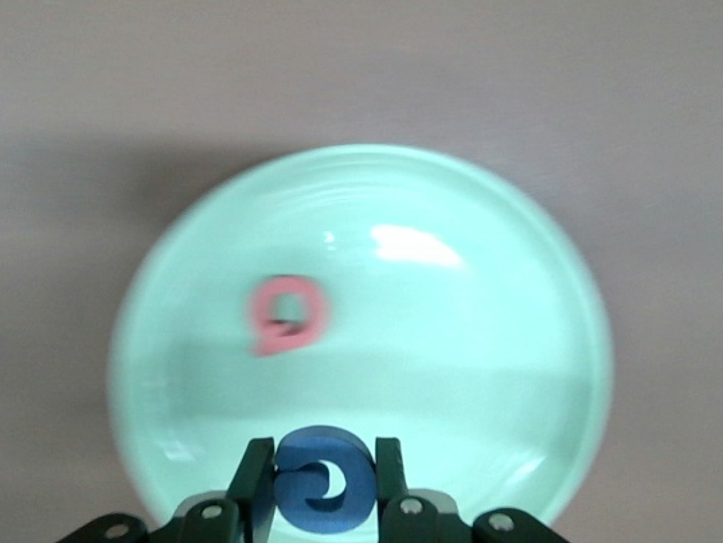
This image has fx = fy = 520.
camera depth of pixel 260,30 (cm) ... 20.8
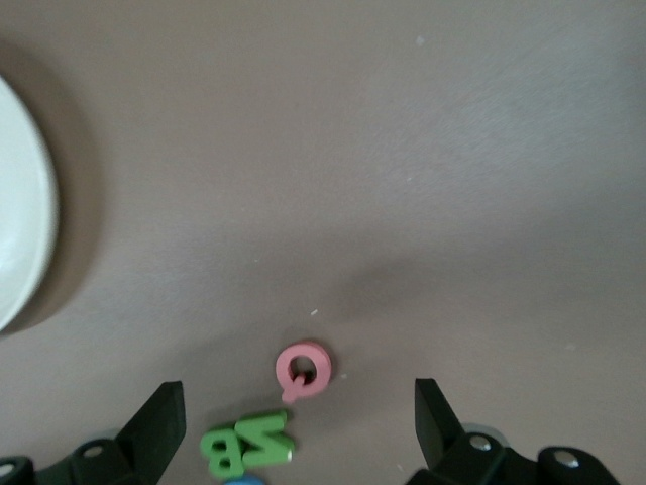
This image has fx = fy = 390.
camera depth of pixel 313,416 (cm) ... 23.9
